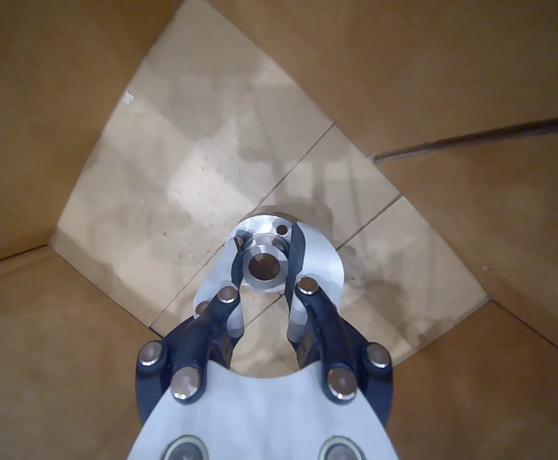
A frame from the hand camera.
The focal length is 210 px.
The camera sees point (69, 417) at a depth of 0.113 m.
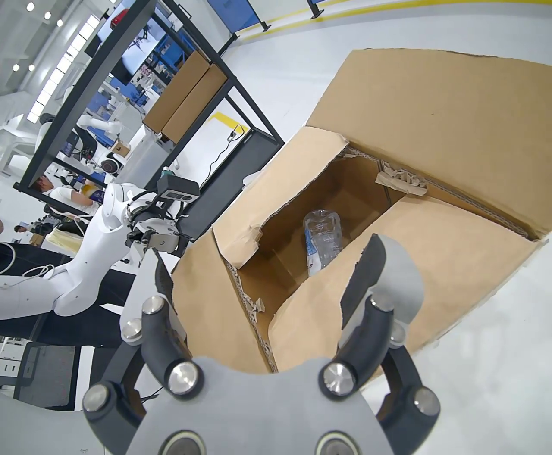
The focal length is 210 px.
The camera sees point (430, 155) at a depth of 0.183 m.
